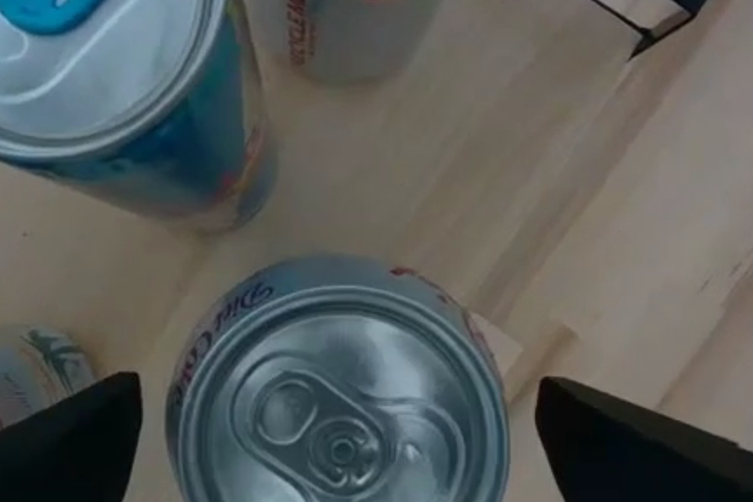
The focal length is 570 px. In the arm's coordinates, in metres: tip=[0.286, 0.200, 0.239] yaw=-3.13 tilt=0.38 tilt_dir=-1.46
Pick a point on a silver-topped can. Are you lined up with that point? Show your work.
Silver-topped can: at (340, 431)
Spot straight below the gripper: (355, 407)
Offset right in the picture: about -0.003 m
Offset up in the picture: about -0.001 m
Picture right, in the arm's axes = (cos(yaw), sin(yaw)) = (cos(-3.13), sin(-3.13)) = (-1.000, -0.012)
Picture up, in the arm's axes = (-sin(yaw), cos(yaw)) = (0.012, -1.000)
Move = offset right * picture right + offset up * picture up = -0.003 * (-1.000, -0.012) + (-0.001) * (0.012, -1.000) = (0.003, 0.001) m
Goal = tip + move = (0.286, 0.200) + (0.003, 0.001) = (0.289, 0.201) m
Length of the move = sqrt(0.003^2 + 0.001^2) = 0.003 m
Lined up (within 0.02 m)? 0.003 < 0.02, so yes
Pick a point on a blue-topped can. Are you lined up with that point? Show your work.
Blue-topped can: at (88, 82)
Spot straight below the gripper: (355, 407)
Offset right in the picture: about -0.038 m
Offset up in the picture: about 0.050 m
Picture right, in the arm's axes = (cos(yaw), sin(yaw)) = (cos(-3.13), sin(-3.13)) = (-1.000, -0.012)
Picture up, in the arm's axes = (-sin(yaw), cos(yaw)) = (0.012, -1.000)
Move = offset right * picture right + offset up * picture up = -0.038 * (-1.000, -0.012) + 0.050 * (0.012, -1.000) = (0.039, -0.050) m
Goal = tip + move = (0.286, 0.200) + (0.039, -0.050) = (0.325, 0.150) m
Length of the move = sqrt(0.039^2 + (-0.050)^2) = 0.063 m
Lined up (within 0.02 m)? 0.063 >= 0.02, so no
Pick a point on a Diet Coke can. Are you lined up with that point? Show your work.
Diet Coke can: at (344, 32)
Spot straight below the gripper: (355, 407)
Offset right in the picture: about 0.000 m
Offset up in the picture: about 0.100 m
Picture right, in the arm's axes = (cos(yaw), sin(yaw)) = (cos(-3.13), sin(-3.13)) = (-1.000, -0.012)
Picture up, in the arm's axes = (-sin(yaw), cos(yaw)) = (0.012, -1.000)
Move = offset right * picture right + offset up * picture up = 0.000 * (-1.000, -0.012) + 0.100 * (0.012, -1.000) = (0.001, -0.100) m
Goal = tip + move = (0.286, 0.200) + (0.001, -0.100) = (0.287, 0.100) m
Length of the move = sqrt(0.001^2 + (-0.100)^2) = 0.100 m
Lined up (within 0.02 m)? 0.100 >= 0.02, so no
